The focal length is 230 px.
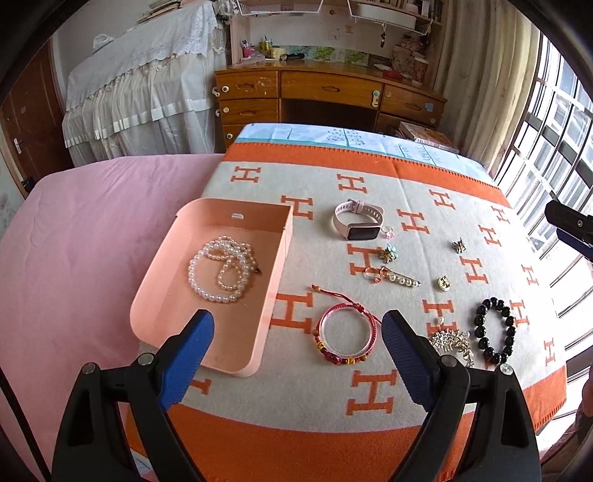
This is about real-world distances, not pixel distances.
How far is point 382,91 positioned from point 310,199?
3.070 feet

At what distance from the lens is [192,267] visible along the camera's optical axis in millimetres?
243

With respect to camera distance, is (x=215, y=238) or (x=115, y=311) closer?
(x=215, y=238)

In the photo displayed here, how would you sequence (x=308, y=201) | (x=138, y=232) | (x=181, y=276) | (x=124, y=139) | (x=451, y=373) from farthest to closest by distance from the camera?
(x=124, y=139)
(x=138, y=232)
(x=308, y=201)
(x=181, y=276)
(x=451, y=373)

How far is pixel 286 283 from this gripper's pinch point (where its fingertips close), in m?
0.113

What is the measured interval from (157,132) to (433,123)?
5.025 feet

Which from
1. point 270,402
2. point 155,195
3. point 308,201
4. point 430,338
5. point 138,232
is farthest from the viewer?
point 155,195

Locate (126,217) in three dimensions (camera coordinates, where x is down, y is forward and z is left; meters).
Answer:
(-0.088, 0.478, 0.444)

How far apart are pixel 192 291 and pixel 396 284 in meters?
0.231

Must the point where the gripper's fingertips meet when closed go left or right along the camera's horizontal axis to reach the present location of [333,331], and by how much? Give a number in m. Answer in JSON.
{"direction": "right", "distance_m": 0.038}

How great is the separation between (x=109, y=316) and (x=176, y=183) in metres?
0.387

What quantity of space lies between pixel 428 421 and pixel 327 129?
55.4 cm

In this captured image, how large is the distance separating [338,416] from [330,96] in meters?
1.172

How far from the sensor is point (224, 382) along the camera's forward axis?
0.179 meters

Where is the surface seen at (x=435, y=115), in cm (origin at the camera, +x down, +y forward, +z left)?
(-68.9, 84.2, -71.3)

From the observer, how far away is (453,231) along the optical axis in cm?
29.7

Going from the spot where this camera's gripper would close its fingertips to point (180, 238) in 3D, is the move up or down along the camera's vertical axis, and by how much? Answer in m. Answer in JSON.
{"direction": "up", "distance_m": 0.050}

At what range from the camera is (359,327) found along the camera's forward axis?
0.701ft

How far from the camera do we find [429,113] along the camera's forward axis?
33.29 inches

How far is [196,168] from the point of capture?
587 mm

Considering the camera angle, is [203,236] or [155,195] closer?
[203,236]

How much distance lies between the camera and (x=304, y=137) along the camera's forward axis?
1.472 feet

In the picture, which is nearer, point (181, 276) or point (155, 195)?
point (181, 276)

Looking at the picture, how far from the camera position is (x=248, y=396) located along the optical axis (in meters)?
0.173

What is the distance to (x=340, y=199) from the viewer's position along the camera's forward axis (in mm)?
325

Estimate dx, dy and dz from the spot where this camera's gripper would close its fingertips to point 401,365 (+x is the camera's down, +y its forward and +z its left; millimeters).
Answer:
(13, -50, -45)

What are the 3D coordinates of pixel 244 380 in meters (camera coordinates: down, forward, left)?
(0.119, 0.182, 0.046)
